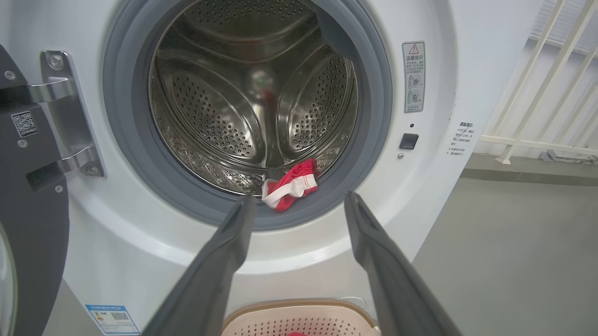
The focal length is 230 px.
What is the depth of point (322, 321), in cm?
47.8
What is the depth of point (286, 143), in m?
0.70
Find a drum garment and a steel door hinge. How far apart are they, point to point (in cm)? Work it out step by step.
Drum garment: at (292, 189), depth ≈ 37.5 cm
Steel door hinge: at (70, 117), depth ≈ 24.2 cm
Offset across the image ≈ 25.8 cm
Depth offset = 37.5 − 24.2 = 13.3 cm
Straight-line distance = √(offset across the image² + depth offset²) = √(25.8² + 13.3²) = 29.0 cm
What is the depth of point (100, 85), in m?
0.24
